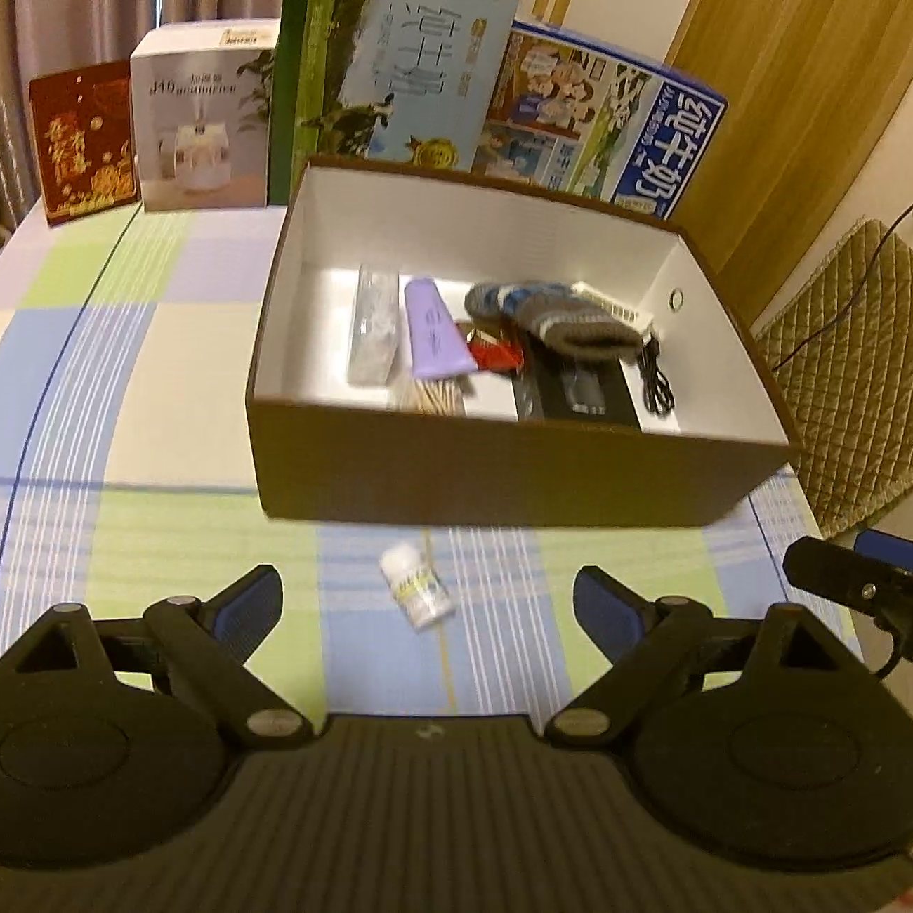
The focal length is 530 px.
Query: If this picture were rotated 90 degrees counterclockwise, which of the small white pill bottle located at (416, 588) or the sock located at (565, 322) would be further left?
Result: the sock
Query: If the sock located at (565, 322) and the small white pill bottle located at (416, 588) traded places in a tray, with the sock located at (565, 322) moving to where the small white pill bottle located at (416, 588) is, which way in the image would the sock located at (565, 322) move, right or left?
Result: left
Query: Suppose the sock located at (565, 322) is centered in the frame; which way should the camera turn to center the small white pill bottle located at (416, 588) instead, right or left?
Result: left
